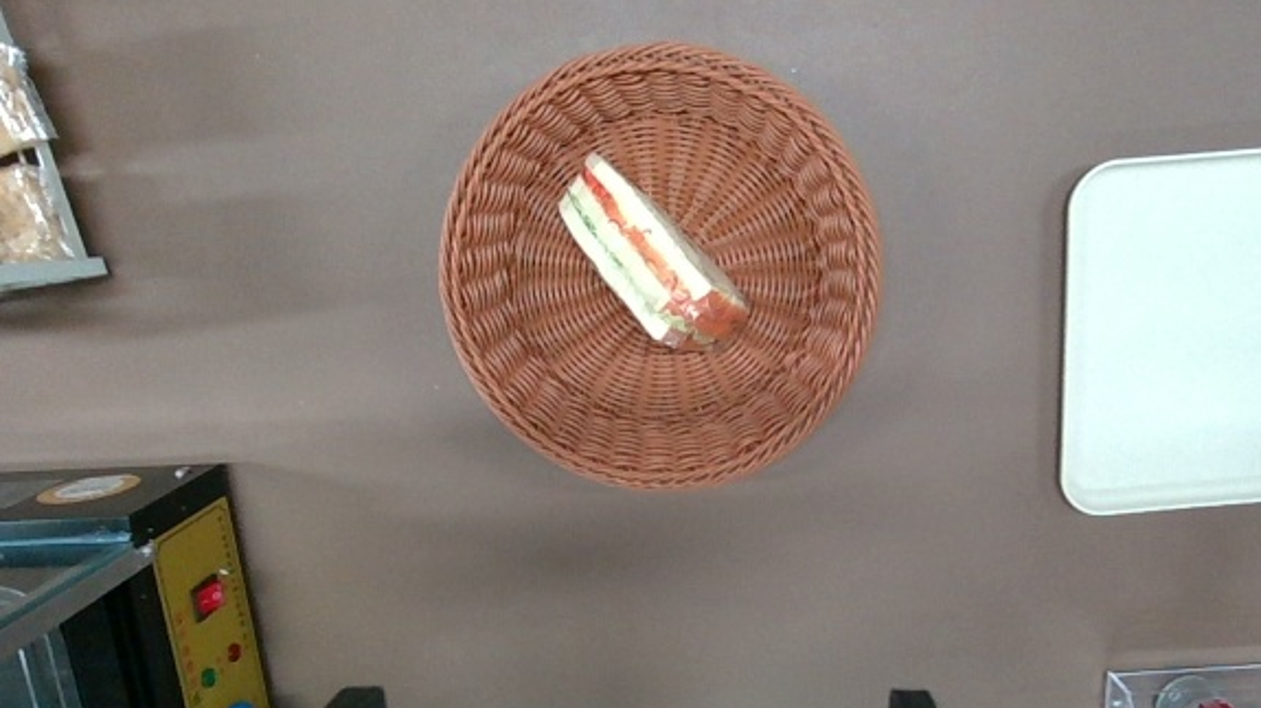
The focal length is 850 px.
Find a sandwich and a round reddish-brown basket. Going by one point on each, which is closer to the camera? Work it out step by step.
Sandwich: pixel (652, 255), depth ~ 50.8 cm
Round reddish-brown basket: pixel (768, 389), depth ~ 61.9 cm
Compare the depths: 50.8 < 61.9
Closer: sandwich
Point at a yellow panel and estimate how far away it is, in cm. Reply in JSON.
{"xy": [196, 614], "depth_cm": 60.1}
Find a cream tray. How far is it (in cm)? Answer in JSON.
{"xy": [1240, 334], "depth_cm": 63.1}
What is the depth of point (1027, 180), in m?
0.603
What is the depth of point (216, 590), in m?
0.626
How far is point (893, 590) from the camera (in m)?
0.685
